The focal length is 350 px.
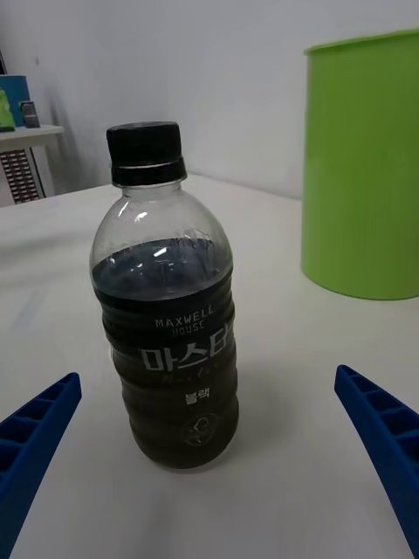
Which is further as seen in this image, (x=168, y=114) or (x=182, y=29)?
(x=168, y=114)

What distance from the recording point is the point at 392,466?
3.66 inches

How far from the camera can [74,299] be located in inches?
15.35

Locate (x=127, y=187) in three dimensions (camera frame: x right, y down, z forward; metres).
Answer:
(-0.032, -0.039, 0.141)

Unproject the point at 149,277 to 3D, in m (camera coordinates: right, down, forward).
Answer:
(-0.023, -0.002, 0.142)

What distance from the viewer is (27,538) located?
17.4 cm

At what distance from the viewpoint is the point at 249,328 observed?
12.43 inches

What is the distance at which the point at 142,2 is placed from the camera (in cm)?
81.0

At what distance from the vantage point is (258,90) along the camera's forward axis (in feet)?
2.049

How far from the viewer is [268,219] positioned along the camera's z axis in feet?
1.882

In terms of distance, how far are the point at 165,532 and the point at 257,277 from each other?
0.276 m

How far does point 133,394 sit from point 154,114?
3.111 ft

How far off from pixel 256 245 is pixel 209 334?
13.30 inches

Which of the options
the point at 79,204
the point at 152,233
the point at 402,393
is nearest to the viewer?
the point at 152,233

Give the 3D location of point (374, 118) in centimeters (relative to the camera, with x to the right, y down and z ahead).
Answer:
(13.1, -12.8, 26.5)

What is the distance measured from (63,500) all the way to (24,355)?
0.510 ft

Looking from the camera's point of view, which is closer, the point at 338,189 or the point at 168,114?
the point at 338,189

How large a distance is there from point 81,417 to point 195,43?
30.18 inches

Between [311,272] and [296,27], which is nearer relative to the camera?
[311,272]

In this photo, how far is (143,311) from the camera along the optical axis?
14.4cm

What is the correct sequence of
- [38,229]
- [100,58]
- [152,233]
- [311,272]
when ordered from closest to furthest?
[152,233] → [311,272] → [38,229] → [100,58]

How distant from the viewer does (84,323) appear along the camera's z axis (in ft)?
1.131

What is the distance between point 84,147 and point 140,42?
76.3 cm
